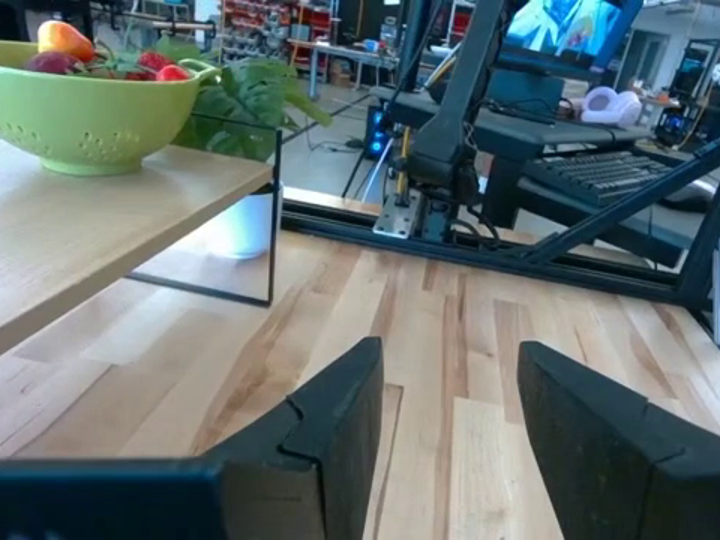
(1) Self-check: in my camera frame, up or down to aim at the dark purple fruit? Format: JSON
Solution: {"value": "up"}
(2) How far is the basket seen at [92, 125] from the fingertips, broken down into sideways, up-down and forward-back in inches? Format: JSON Count right and up and forward as positive.
Solution: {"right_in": -8.1, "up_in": 1.6, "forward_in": 8.5}
(3) How far apart sideways are the gripper tips and the dark purple fruit, and in what direction in inches? Format: JSON Count right as positive.
Solution: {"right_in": -10.2}
(4) gripper pushed 5 inches where it points... still short of the dark purple fruit? Format: JSON
Solution: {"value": true}
